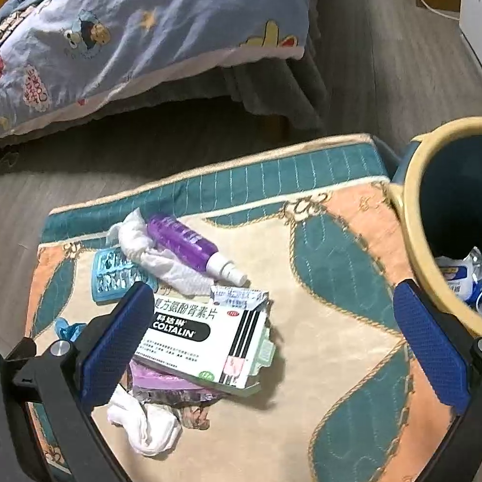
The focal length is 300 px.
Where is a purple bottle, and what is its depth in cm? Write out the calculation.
Pixel: (186, 244)
Opposite edges: (187, 265), (206, 238)
Size in pixels = √((206 - 187)² + (265 - 238)²) = 33 px
True size ≈ 3.3 cm
Depth = focal length · true size / size in pixels = 300 · 3.3 / 33 = 30.0 cm
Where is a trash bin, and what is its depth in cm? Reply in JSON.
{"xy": [472, 182], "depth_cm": 33.0}
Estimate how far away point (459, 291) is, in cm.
36.5
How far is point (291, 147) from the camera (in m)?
0.351
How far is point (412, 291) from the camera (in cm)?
9.8
